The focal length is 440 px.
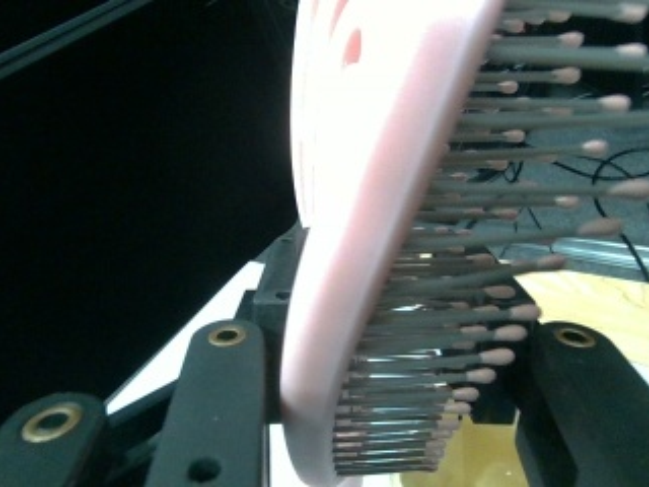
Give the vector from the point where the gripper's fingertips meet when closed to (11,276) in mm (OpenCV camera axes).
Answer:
(-644, 61, 781)

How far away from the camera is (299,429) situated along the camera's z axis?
0.224ft

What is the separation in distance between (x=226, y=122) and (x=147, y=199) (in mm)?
303

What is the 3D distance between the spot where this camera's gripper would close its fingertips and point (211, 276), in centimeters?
118.6

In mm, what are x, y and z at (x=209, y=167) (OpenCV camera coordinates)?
(-308, -205, 1190)

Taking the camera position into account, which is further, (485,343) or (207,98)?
(207,98)

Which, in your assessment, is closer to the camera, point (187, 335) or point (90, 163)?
point (187, 335)

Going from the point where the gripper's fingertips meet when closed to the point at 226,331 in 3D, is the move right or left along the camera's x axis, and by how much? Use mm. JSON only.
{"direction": "left", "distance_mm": 27}

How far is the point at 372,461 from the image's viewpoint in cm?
8.4

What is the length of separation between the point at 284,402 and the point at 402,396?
21 millimetres

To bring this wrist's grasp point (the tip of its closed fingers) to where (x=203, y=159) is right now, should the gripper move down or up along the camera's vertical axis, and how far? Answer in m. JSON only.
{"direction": "up", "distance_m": 0.230}

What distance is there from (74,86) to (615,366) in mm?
1093

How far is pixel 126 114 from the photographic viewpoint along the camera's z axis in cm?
100.8

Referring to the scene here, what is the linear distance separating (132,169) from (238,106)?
0.34 metres

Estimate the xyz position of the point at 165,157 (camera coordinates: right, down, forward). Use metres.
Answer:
(-0.393, -0.213, 1.091)

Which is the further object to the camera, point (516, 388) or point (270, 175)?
point (270, 175)

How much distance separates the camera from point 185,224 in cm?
116.1

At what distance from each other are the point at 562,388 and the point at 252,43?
4.255ft

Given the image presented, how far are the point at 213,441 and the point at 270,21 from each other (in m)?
1.34

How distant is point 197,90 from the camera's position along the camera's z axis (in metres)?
1.12

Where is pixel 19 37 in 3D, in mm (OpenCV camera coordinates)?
(-609, -411, 878)

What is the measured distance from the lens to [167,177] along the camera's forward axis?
1102 mm

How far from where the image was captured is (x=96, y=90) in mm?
957

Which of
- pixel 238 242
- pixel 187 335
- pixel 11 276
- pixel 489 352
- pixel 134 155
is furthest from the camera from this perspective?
pixel 238 242

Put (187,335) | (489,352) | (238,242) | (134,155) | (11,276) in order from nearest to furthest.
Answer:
(489,352), (187,335), (11,276), (134,155), (238,242)

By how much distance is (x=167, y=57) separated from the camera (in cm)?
105.0

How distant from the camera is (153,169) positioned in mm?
1074
